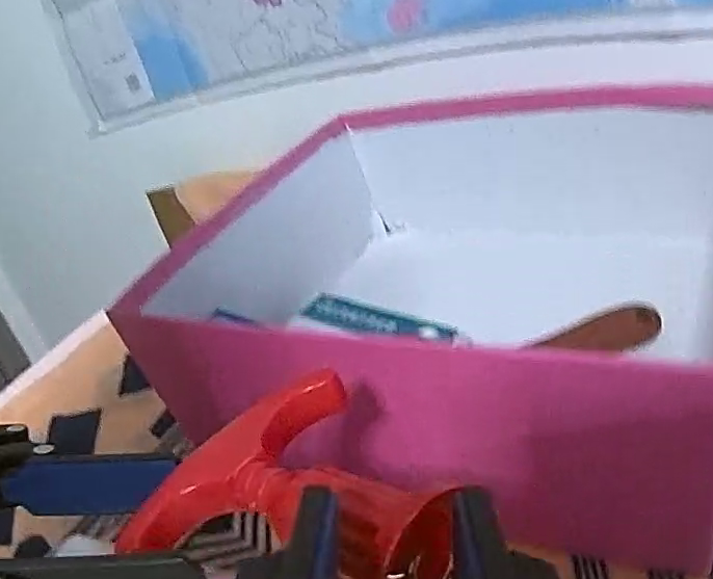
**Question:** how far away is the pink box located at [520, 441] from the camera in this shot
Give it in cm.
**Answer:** 20.0

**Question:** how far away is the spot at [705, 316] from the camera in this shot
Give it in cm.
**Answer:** 30.6

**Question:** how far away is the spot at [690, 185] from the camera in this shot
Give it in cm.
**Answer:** 34.5

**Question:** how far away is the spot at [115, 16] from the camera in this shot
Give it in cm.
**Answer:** 64.1

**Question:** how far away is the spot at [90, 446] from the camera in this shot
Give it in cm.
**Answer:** 40.0

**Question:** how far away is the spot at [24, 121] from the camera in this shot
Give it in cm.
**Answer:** 90.2

